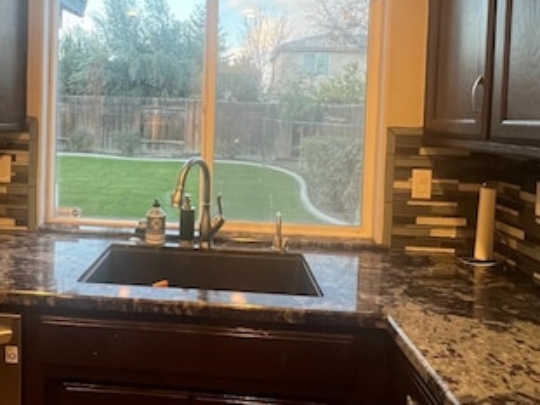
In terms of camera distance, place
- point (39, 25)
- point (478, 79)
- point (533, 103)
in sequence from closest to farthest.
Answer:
point (533, 103) < point (478, 79) < point (39, 25)

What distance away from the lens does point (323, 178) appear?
2268 mm

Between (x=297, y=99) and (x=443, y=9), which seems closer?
(x=443, y=9)

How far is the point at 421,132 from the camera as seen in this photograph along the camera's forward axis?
2.12 metres

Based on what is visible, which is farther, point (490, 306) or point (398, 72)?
point (398, 72)

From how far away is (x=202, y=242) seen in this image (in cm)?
206

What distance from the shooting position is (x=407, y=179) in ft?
7.08

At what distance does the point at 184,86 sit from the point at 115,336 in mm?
1120

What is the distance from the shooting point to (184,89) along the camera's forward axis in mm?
2175

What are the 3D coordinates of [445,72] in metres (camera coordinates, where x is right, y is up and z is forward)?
(0.60, 0.47, 1.86)

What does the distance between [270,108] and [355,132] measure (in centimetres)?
38

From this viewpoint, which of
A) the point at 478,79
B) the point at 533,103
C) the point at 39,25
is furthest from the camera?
the point at 39,25

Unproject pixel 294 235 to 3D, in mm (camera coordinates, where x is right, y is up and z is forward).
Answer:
(88, -126, 2231)

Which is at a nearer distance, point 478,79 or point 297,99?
point 478,79

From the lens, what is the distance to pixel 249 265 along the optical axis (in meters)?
2.05

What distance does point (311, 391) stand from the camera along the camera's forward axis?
1.57 meters

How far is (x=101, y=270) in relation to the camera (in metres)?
1.85

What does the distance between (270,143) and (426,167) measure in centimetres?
63

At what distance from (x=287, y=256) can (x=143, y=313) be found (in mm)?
702

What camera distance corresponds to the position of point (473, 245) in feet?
7.22

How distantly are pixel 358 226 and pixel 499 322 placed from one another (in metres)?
0.81

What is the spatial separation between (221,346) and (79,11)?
5.01ft

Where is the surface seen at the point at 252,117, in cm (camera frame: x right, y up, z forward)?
(-8, 38, 221)
